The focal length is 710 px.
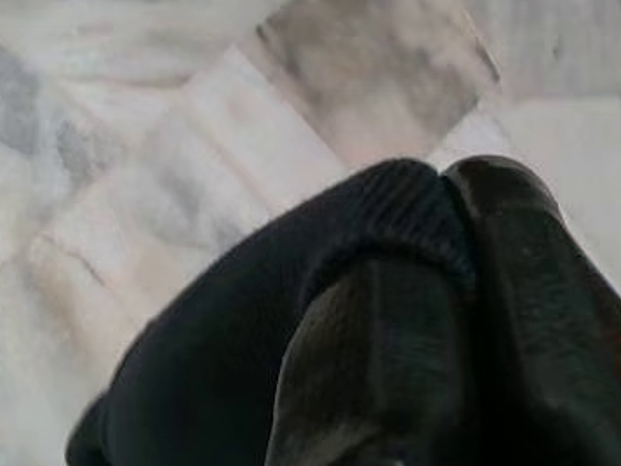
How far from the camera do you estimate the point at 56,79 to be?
2.941 ft

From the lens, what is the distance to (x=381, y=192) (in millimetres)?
71

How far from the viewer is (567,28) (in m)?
1.037

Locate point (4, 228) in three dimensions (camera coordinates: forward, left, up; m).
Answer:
(0.814, 0.350, 0.005)

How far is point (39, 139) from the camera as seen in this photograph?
862 mm

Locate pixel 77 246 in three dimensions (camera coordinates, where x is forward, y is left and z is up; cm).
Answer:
(81.6, 26.8, -1.5)

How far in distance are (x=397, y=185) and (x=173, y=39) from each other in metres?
0.924

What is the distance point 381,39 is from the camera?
983mm

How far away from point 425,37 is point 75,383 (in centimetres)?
65.0

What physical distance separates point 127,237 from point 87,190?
3.07 inches

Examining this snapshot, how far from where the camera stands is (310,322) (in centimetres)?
6.5

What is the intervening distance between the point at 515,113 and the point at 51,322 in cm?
65.6

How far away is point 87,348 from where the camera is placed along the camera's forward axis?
77.4 centimetres

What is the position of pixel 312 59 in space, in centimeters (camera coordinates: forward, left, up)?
(95.5, -0.3, 23.7)

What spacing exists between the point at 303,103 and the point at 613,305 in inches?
34.68

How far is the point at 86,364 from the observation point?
767 mm

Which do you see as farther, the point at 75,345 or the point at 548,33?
the point at 548,33

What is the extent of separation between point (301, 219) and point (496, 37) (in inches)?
40.02

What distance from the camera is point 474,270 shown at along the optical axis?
0.216ft
